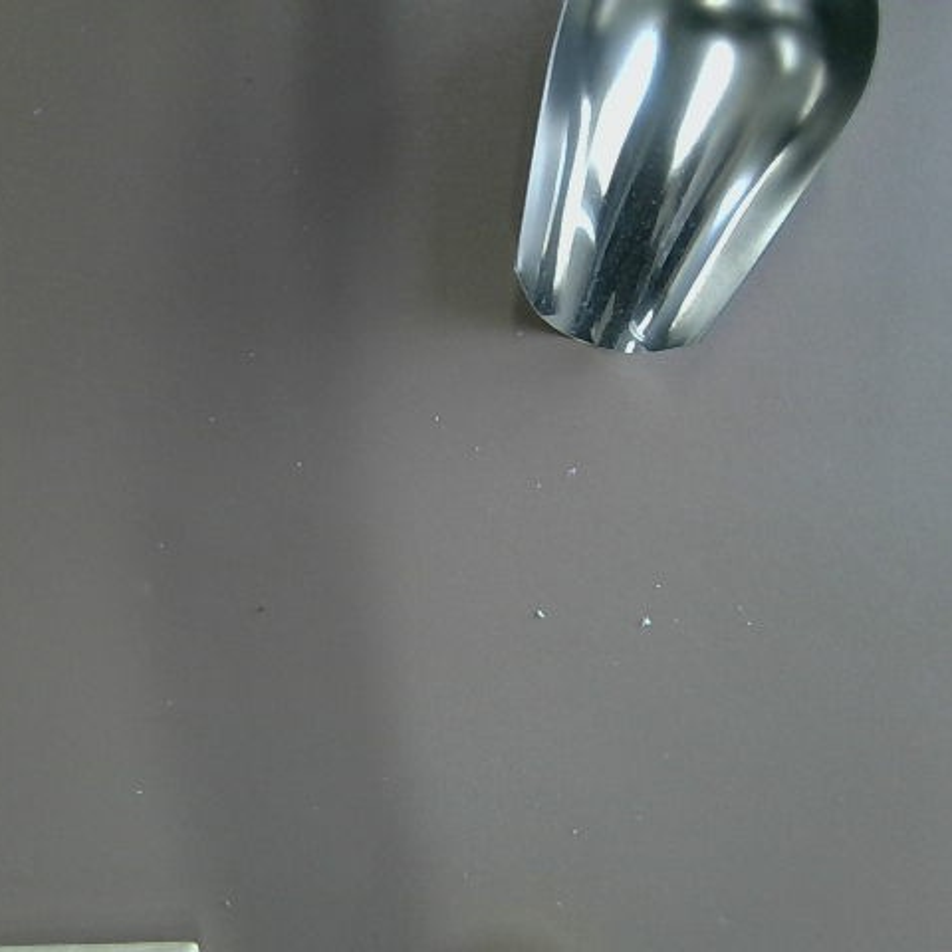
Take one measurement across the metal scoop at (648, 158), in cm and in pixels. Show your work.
Physical size ≈ 8.9 cm
Endpoints: (536, 140), (806, 185)
Apparent size = √((806 - 536)² + (185 - 140)²) = 274 px
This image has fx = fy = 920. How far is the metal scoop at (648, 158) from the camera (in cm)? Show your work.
Depth = focal length · physical size / apparent size = 920 · 8.9 / 274 = 29.9 cm
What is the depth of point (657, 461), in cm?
33.8
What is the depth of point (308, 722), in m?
0.356
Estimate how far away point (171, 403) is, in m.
0.343
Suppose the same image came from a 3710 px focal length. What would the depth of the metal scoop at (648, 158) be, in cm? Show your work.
Depth = focal length · physical size / apparent size = 3710 · 8.9 / 274 = 120.5 cm
